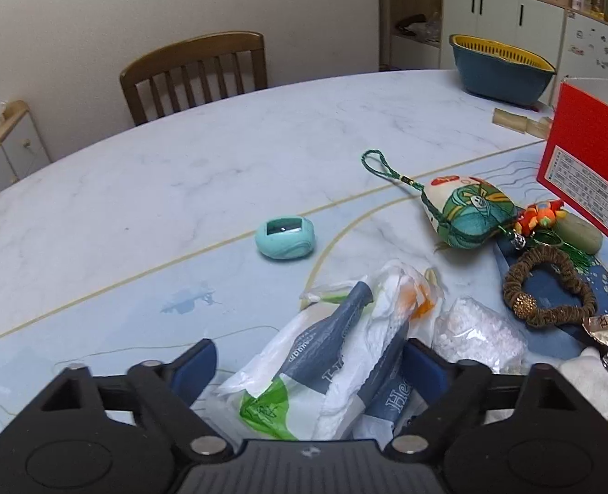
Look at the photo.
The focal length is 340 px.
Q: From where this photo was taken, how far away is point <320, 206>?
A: 27.1 cm
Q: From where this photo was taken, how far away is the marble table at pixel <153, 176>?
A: 33.1 cm
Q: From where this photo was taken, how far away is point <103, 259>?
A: 24.7 cm
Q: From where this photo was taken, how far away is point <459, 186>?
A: 20.9 cm
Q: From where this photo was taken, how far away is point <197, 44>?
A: 87.4 cm
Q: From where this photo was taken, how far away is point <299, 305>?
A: 20.4 cm
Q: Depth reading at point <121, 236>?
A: 26.5 cm
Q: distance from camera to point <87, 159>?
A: 39.1 cm
